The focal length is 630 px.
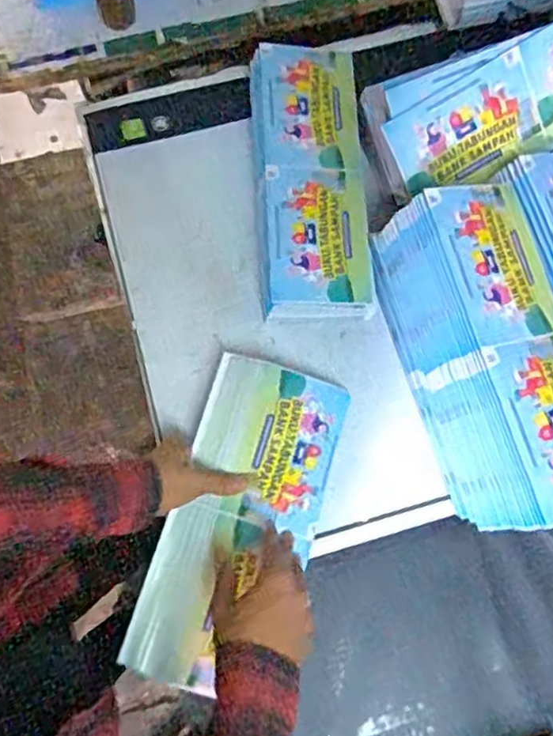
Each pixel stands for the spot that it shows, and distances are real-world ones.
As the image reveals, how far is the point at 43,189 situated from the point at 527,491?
60.36 inches

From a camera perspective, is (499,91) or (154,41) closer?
(499,91)

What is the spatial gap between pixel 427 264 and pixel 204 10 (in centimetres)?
43.6

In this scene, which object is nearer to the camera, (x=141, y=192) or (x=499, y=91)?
(x=499, y=91)

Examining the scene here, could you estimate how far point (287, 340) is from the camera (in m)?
0.688

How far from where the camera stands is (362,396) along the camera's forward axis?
0.687m

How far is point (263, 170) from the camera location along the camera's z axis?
0.678 m

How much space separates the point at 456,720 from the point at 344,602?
0.147 metres

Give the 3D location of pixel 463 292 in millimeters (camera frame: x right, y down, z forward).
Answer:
(167, -68, 558)

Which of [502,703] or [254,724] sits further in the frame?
[502,703]

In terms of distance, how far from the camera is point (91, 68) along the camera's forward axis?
743mm

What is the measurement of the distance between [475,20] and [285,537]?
647 mm

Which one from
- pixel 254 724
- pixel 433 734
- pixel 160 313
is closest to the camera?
pixel 254 724

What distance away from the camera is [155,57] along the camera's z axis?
75.0 cm

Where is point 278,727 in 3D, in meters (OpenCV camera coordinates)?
(0.001, 0.250, 0.440)

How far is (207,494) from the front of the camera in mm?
587

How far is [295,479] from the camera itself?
24.33 inches

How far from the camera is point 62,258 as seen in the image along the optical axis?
5.242 ft

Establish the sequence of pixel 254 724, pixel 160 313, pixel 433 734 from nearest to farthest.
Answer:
pixel 254 724 → pixel 433 734 → pixel 160 313

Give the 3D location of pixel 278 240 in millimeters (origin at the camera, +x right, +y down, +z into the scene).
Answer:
(2, -133, 649)

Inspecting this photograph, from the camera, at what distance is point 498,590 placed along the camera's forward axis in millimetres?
641

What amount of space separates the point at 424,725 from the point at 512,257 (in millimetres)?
450

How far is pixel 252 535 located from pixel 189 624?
0.329 feet
